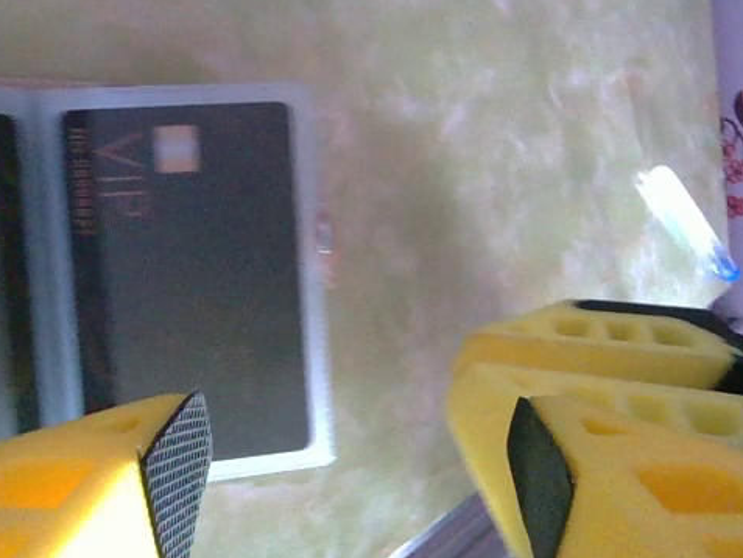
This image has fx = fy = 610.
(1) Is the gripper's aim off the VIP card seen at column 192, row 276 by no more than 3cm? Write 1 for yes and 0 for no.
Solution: 0
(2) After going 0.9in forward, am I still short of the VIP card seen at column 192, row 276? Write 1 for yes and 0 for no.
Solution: 1
